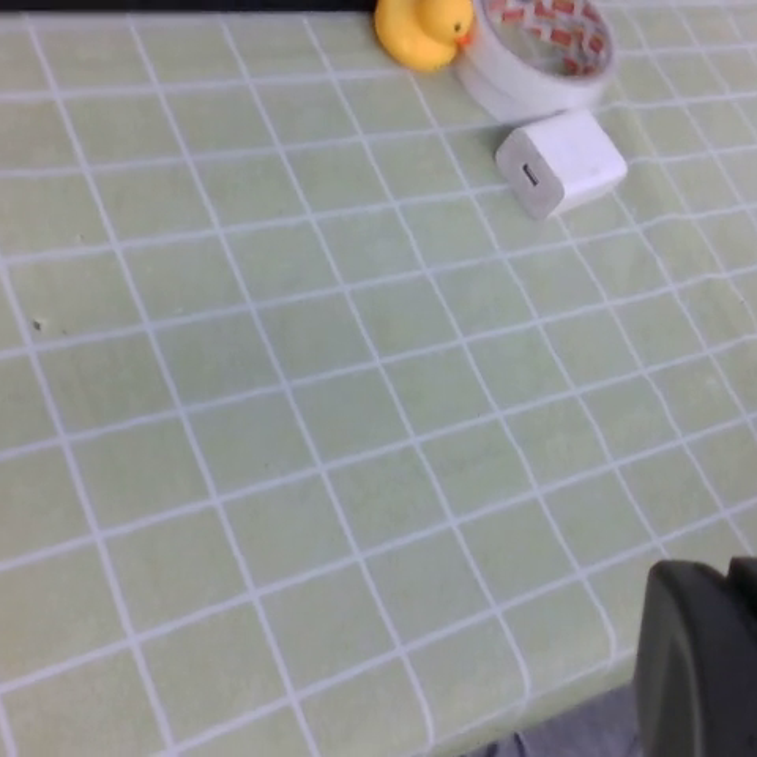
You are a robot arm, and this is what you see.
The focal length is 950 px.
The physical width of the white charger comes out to 0.060 m.
